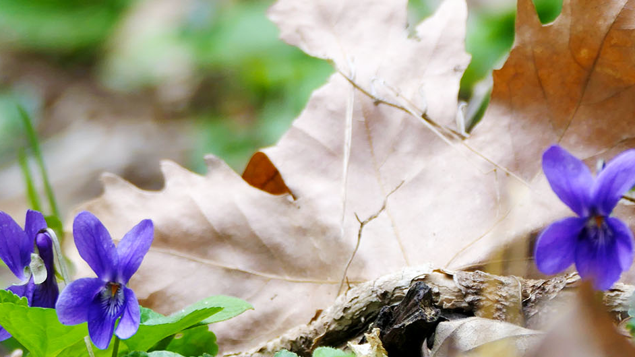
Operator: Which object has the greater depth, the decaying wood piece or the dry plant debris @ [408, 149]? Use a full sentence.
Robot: Seen from the camera, of the decaying wood piece and the dry plant debris @ [408, 149] the further one is the dry plant debris.
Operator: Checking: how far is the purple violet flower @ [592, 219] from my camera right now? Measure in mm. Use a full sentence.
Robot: The purple violet flower @ [592, 219] is at a depth of 214 millimeters.
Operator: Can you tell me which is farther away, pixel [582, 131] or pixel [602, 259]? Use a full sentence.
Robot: Of pixel [582, 131] and pixel [602, 259], the one farther from the camera is pixel [582, 131].
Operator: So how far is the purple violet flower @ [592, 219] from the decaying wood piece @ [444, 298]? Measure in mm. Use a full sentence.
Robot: distance from the purple violet flower @ [592, 219] to the decaying wood piece @ [444, 298] is roughly 31 millimeters
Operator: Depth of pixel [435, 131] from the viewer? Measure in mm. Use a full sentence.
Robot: From where the picture was taken, pixel [435, 131] is about 268 millimeters away.
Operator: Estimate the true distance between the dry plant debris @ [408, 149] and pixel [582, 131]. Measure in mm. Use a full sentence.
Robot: The segment joining the dry plant debris @ [408, 149] and pixel [582, 131] has a length of 38 millimeters.
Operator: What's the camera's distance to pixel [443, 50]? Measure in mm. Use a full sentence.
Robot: Measured from the camera, pixel [443, 50] is 285 millimeters away.
